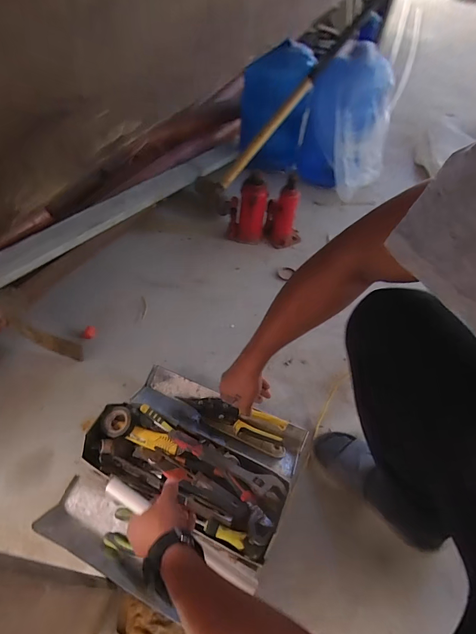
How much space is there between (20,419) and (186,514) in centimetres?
47.4

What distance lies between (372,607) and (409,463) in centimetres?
25.2

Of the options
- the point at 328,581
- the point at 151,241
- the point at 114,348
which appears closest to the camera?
the point at 328,581

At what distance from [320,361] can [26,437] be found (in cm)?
69.5

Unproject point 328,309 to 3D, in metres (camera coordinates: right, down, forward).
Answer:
(0.128, -0.009, 0.491)

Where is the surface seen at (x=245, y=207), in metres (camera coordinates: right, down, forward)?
(0.021, -0.340, 1.090)

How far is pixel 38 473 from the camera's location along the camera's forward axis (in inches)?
24.76

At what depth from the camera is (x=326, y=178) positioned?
143.2 centimetres

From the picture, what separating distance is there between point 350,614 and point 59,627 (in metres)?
0.45

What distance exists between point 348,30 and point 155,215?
911mm

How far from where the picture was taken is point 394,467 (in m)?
0.55

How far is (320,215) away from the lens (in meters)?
1.40

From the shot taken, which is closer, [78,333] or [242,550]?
[242,550]

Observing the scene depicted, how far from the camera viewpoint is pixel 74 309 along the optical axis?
86.9 centimetres

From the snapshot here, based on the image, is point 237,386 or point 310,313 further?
point 237,386

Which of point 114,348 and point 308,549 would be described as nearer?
point 308,549

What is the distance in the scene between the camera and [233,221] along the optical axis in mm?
1164

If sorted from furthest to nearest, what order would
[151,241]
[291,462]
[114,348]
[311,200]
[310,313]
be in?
[311,200] > [151,241] > [114,348] > [291,462] > [310,313]

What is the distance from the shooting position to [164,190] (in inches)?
47.80

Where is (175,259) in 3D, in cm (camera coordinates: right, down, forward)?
(-19.7, -17.4, 104.9)

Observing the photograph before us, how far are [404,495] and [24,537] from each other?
0.66 meters

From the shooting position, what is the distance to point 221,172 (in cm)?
130.7

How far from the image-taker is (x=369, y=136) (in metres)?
1.37
